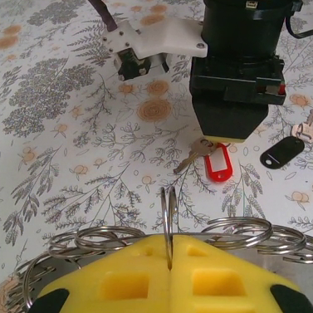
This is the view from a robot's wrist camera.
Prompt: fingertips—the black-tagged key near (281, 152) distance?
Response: ~24.2 centimetres

